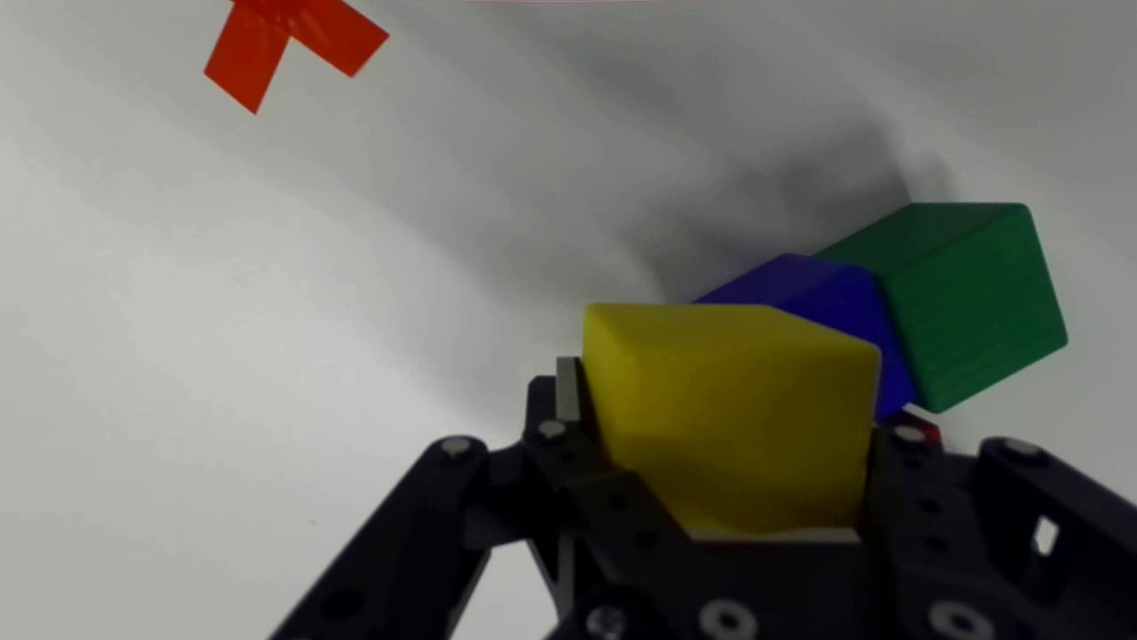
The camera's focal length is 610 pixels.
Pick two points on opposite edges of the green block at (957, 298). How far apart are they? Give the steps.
Physical size ≈ 6.9 cm
Edge pixels: (908, 205), (1000, 378)
Apparent size = sqrt((1000 - 908)^2 + (378 - 205)^2) = 196 px
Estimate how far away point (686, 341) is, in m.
0.123
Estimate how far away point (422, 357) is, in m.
0.215
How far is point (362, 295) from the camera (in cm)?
20.9
